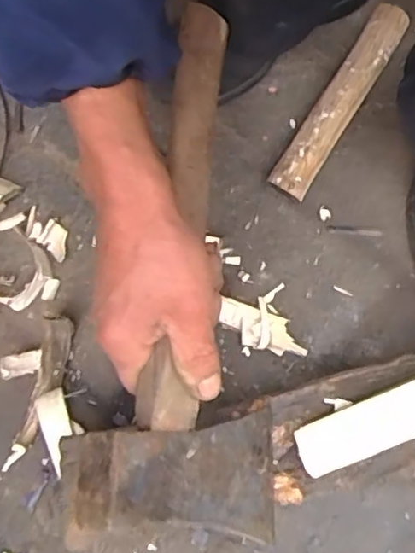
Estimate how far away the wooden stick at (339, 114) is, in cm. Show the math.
Edges: (398, 6), (282, 192)
Real size ≈ 21.2 cm
Apparent size = √((398 - 282)² + (192 - 6)²) = 219 px
Focal length ≈ 580 px
Depth = focal length × real size / apparent size = 580 × 21.2 / 219 = 56.1 cm
